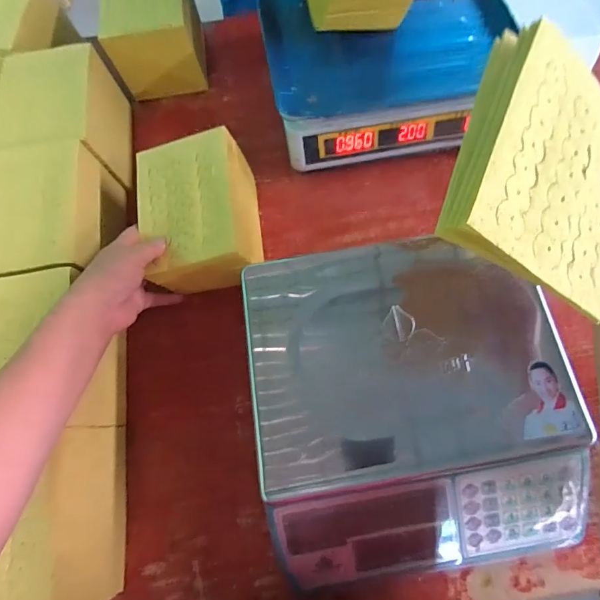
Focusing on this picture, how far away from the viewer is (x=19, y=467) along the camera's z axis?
0.301 metres

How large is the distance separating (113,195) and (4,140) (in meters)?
0.123

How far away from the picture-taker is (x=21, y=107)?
51.6 cm

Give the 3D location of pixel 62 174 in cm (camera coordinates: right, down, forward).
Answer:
(-26.7, -14.3, 47.4)

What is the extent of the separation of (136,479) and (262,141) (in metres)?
0.472

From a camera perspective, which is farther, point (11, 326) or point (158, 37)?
point (158, 37)

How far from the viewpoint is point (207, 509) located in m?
0.439

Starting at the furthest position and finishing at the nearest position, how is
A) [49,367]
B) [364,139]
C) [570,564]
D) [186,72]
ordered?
[186,72] → [364,139] → [570,564] → [49,367]

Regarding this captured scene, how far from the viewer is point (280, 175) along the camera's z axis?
569mm

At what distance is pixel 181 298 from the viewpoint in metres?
0.518

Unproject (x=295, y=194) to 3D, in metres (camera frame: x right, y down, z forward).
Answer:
(-0.004, -0.151, 0.560)

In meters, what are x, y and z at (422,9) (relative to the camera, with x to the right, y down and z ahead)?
(0.172, -0.404, 0.530)

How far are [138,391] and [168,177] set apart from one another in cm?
25.6

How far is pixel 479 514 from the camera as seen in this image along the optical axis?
13.69 inches

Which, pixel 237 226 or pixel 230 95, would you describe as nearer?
pixel 237 226

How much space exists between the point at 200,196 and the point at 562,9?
0.574 meters

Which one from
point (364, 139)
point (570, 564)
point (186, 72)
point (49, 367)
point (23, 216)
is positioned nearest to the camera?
point (49, 367)

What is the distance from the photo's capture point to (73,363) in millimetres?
355

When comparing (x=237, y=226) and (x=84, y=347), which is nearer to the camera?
(x=84, y=347)

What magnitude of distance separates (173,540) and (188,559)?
2.5 centimetres

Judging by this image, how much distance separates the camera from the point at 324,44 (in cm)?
52.4

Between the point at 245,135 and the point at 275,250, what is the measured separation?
194 millimetres

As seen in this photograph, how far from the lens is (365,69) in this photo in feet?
1.694
